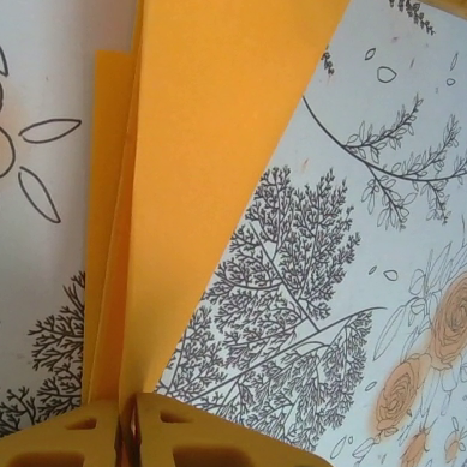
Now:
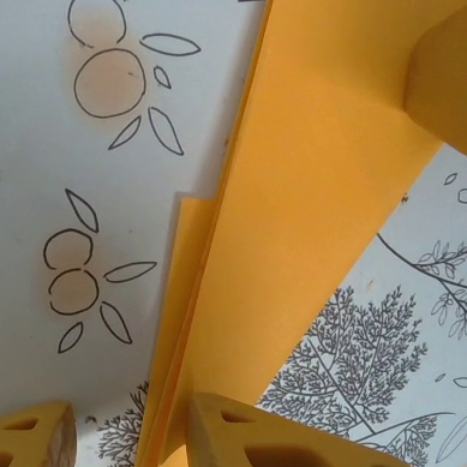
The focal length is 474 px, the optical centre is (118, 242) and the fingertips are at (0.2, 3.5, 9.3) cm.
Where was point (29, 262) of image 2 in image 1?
out of view
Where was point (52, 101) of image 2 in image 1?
out of view
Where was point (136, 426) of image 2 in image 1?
[74, 328]
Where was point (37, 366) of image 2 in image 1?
out of view
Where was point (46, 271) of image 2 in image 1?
out of view
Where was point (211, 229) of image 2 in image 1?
[134, 90]
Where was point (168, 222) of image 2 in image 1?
[86, 74]
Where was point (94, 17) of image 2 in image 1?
out of view
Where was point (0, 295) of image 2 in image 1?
out of view
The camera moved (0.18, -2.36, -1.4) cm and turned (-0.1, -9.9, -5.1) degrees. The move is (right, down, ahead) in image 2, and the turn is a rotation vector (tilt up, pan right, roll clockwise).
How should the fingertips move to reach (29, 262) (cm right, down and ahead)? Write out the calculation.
Match in image 1: out of view, so can't triangulate
Depth by eye ≈ 8.2 cm
Right of the camera = (x − centre x) × depth ÷ focal length = (29 − 118) × 8.2 ÷ 474 = -1.5 cm
Down from the camera = (y − centre y) × depth ÷ focal length = (262 − 242) × 8.2 ÷ 474 = 0.3 cm
From the fingertips = (right, down, depth) − fingertips = (-1.5, 0.3, 8.2) − (0.2, 3.5, 9.3) = (-1.7, -3.2, -1.1) cm
If I closed now, would that point be between the fingertips? no
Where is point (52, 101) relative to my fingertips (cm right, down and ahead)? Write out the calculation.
Match in image 1: out of view, so can't triangulate
Depth by eye ≈ 7.6 cm
Right of the camera = (x − centre x) × depth ÷ focal length = (52 − 118) × 7.6 ÷ 474 = -1.1 cm
Down from the camera = (y − centre y) × depth ÷ focal length = (101 − 242) × 7.6 ÷ 474 = -2.3 cm
From the fingertips = (right, down, depth) − fingertips = (-1.1, -2.3, 7.6) − (0.2, 3.5, 9.3) = (-1.3, -5.8, -1.7) cm
If I closed now, would that point be between the fingertips? no
